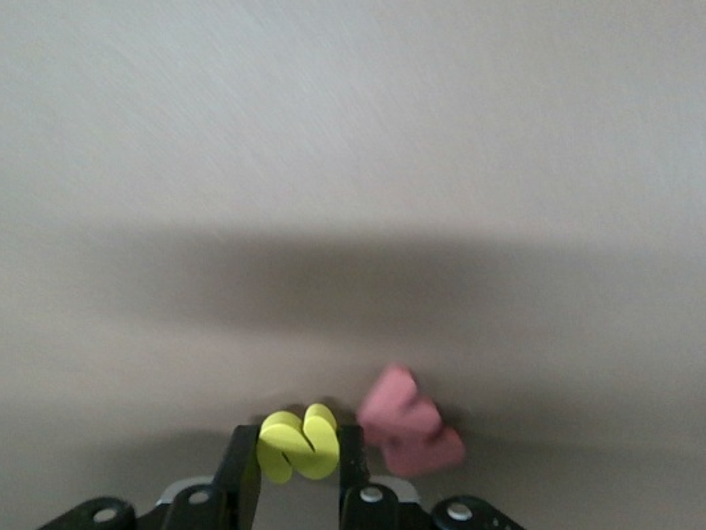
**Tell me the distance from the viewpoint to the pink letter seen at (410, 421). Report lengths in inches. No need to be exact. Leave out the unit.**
6

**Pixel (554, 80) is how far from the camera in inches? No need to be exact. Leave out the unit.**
6

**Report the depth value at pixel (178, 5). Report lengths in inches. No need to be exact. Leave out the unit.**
6

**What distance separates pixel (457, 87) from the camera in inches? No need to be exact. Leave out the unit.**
6

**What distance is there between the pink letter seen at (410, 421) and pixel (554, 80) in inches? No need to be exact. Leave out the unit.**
4

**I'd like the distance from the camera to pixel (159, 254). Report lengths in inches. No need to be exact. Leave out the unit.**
6

